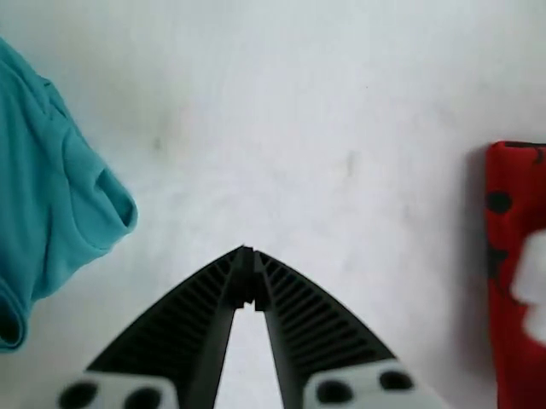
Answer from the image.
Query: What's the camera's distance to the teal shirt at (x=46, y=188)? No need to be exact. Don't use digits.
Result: fifteen centimetres
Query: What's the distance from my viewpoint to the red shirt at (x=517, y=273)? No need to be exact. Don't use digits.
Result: seventeen centimetres
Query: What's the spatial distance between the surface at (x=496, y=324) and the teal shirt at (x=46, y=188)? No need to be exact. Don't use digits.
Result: twenty centimetres
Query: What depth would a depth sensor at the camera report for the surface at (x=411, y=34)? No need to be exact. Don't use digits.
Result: fifteen centimetres
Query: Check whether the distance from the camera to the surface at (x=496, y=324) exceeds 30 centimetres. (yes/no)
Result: no
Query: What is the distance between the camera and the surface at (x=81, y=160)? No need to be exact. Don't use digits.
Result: fifteen centimetres
